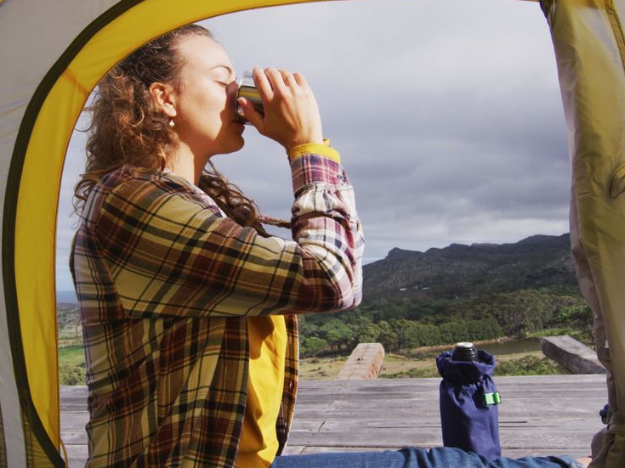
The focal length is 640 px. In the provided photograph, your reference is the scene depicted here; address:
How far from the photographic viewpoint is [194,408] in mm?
1047

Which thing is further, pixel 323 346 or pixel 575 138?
pixel 323 346

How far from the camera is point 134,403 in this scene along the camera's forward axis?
1108 mm

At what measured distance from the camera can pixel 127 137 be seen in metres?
1.29

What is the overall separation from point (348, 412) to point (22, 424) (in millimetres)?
1713

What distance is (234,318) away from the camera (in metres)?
1.09

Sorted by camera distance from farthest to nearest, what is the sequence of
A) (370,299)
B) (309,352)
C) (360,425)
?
1. (370,299)
2. (309,352)
3. (360,425)

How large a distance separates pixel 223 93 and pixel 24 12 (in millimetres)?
475

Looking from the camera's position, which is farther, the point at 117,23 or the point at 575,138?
the point at 117,23

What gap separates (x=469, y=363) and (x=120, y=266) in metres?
1.00

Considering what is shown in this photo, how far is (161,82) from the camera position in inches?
53.1

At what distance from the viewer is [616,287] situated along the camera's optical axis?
109cm

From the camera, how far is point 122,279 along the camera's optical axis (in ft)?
3.54

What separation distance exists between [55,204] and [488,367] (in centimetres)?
120

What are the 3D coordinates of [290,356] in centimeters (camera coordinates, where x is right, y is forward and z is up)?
(-5, 135, -26)

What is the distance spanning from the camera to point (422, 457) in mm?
1315

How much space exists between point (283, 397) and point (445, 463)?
1.15 feet

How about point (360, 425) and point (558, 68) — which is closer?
point (558, 68)

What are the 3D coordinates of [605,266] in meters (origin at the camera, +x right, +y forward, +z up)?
(0.49, 1.09, -0.05)

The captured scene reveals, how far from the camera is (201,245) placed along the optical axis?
1022mm

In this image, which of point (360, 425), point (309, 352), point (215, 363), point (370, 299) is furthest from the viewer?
point (370, 299)

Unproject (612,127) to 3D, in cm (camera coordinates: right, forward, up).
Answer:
(50, 108, 18)

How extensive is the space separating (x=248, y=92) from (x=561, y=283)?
15.3 m
